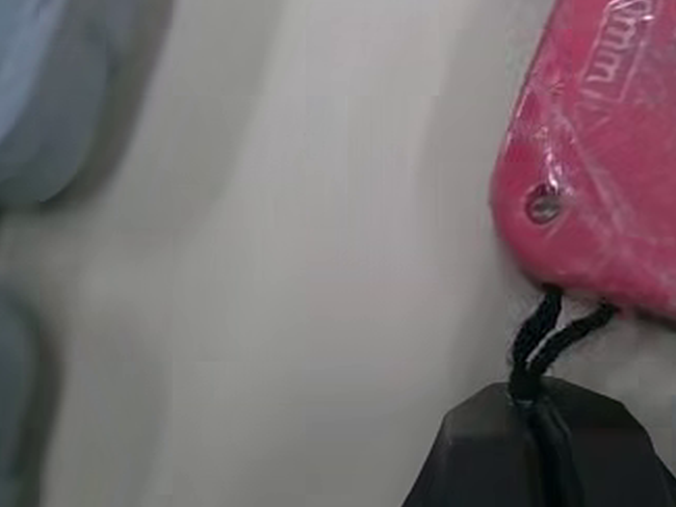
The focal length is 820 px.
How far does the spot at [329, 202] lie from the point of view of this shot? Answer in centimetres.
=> Roughly 11.3 centimetres.
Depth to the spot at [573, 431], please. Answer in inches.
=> Roughly 2.9 inches.
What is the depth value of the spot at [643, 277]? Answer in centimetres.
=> Roughly 8.6 centimetres.
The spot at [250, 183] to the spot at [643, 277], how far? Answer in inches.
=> Roughly 2.2 inches.
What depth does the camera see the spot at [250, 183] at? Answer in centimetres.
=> Roughly 11.7 centimetres.
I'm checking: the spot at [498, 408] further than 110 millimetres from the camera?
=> No.
